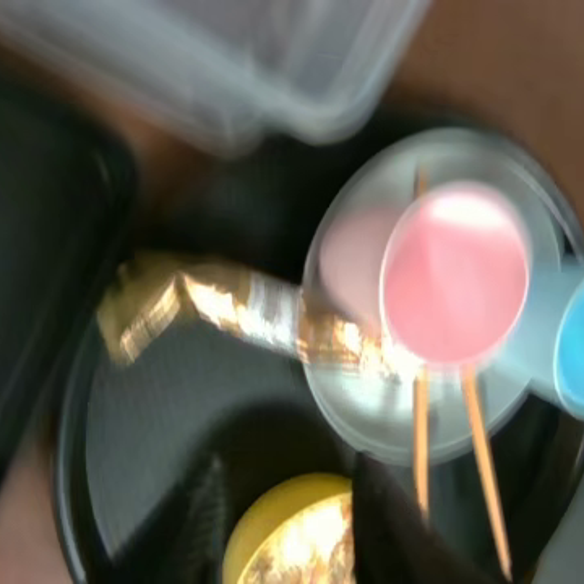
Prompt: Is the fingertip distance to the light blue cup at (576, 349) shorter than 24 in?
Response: yep

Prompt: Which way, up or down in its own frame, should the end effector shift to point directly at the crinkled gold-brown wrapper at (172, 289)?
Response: It's down.

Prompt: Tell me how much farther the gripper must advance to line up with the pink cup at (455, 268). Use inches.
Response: 5.7 in or so.

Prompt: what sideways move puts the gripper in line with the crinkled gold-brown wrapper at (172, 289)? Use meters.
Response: 0.049 m left or so.

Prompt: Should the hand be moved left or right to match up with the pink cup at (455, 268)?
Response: Right for the pink cup at (455, 268).

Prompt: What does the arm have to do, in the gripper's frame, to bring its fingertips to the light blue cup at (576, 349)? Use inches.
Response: Go 6.2 in right, 3.3 in down and 6.9 in forward.

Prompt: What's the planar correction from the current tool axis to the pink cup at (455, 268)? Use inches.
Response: The sideways and vertical offset from the gripper's axis to the pink cup at (455, 268) is 2.9 in right and 0.8 in down.

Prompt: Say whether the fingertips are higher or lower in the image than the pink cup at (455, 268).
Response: In the image, the fingertips appear lower than the pink cup at (455, 268).

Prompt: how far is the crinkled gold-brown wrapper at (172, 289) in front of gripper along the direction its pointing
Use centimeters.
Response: The crinkled gold-brown wrapper at (172, 289): 12.9 cm.

